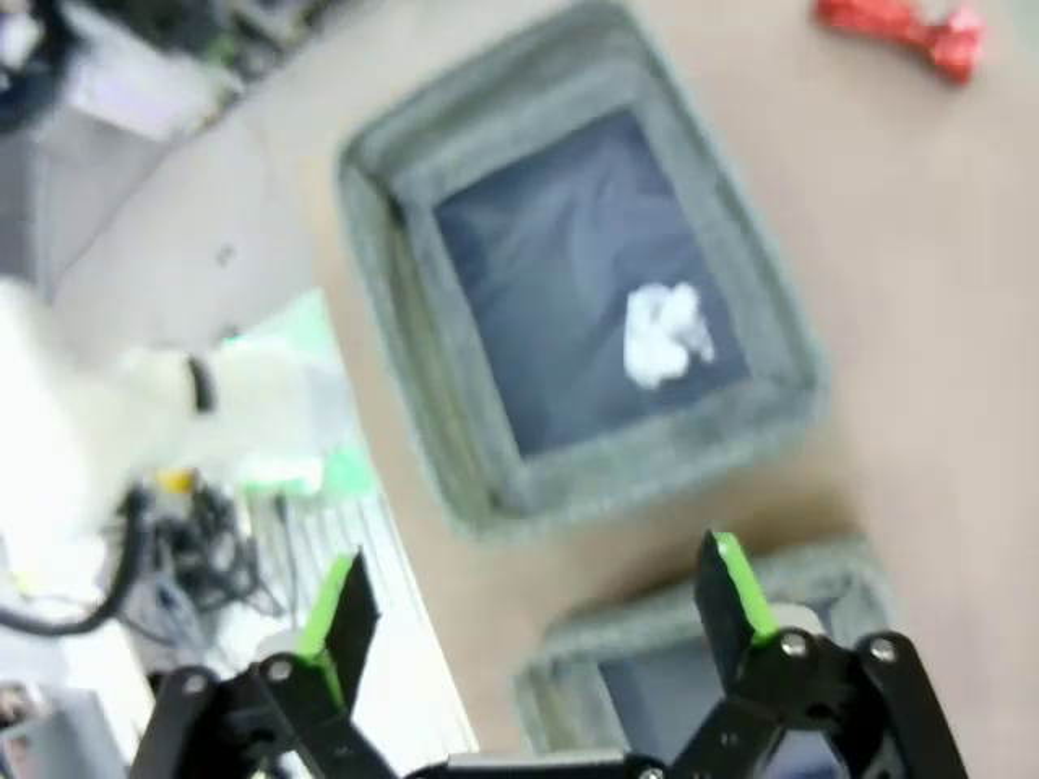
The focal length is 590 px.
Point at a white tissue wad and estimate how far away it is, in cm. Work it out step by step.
Position in the image: (666, 340)
Opposite edges: (624, 338), (708, 333)
Span in pixels = √((708 − 624)² + (338 − 333)²) = 84 px
Physical span ≈ 5.3 cm
Depth = focal length × physical span ÷ span in pixels = 590 × 5.3 ÷ 84 = 37.2 cm
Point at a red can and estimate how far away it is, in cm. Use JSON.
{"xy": [901, 33], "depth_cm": 26.6}
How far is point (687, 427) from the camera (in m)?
0.348
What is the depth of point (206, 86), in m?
1.705
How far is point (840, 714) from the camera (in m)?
0.088
